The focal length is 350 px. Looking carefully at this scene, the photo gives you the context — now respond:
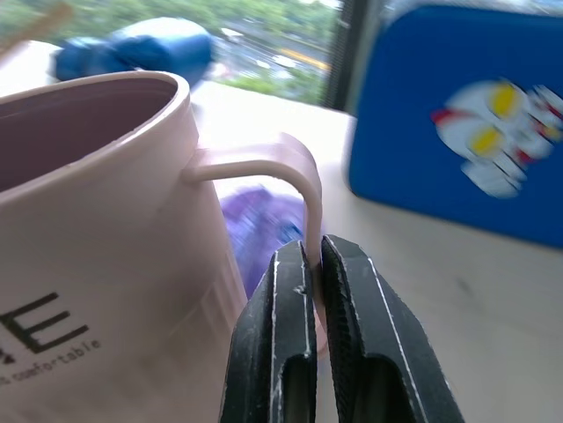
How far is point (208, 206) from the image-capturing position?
0.101m

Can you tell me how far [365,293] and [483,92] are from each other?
0.225 metres

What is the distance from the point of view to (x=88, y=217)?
7.2 cm

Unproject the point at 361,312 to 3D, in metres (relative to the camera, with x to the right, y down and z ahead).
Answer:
(0.016, 0.019, 0.064)

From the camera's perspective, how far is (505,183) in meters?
0.259

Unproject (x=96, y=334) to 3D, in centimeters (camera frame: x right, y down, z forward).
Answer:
(-4.3, 2.9, 8.1)

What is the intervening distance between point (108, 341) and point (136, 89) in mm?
77

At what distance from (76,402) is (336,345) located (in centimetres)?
6.9

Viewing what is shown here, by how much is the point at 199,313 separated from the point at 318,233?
0.044 m

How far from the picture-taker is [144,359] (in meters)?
0.092

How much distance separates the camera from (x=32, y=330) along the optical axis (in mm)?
74

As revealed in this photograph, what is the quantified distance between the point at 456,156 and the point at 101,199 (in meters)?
0.257

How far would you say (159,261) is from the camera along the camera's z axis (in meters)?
0.087

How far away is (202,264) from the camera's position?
101 millimetres

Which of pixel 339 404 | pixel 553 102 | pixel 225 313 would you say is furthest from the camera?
pixel 553 102

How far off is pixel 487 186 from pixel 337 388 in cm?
25.2

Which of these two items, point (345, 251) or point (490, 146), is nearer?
point (345, 251)

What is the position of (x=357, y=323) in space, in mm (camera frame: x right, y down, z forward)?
(14, 20, 62)

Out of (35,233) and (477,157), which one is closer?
(35,233)

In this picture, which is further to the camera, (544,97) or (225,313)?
(544,97)

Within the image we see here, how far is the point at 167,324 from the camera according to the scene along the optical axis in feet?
0.311

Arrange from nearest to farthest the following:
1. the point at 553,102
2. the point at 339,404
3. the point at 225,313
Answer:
1. the point at 339,404
2. the point at 225,313
3. the point at 553,102

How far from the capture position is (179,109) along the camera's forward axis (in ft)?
0.255
